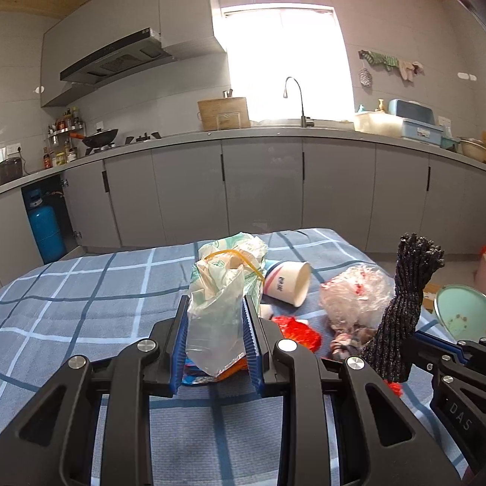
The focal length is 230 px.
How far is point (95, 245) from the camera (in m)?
1.693
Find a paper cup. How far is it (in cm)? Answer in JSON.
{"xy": [288, 279], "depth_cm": 30.5}
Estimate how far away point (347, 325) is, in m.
0.236
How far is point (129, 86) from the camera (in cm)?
159.1
